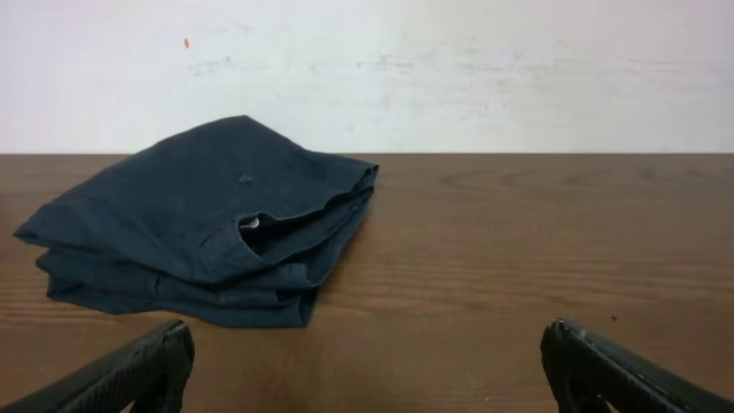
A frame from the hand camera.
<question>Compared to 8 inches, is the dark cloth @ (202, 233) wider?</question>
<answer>yes</answer>
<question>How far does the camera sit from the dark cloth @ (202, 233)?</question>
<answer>286 millimeters</answer>
